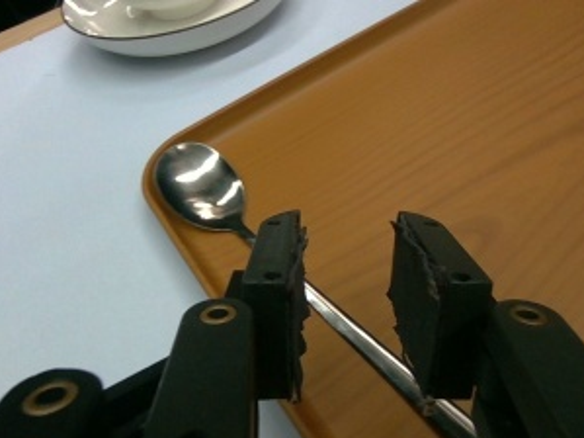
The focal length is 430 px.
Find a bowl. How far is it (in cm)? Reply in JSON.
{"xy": [143, 40], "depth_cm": 26.9}
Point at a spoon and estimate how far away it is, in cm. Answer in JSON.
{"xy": [198, 180], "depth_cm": 20.5}
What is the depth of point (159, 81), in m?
0.293
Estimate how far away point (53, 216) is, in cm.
23.1
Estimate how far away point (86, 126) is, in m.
0.275
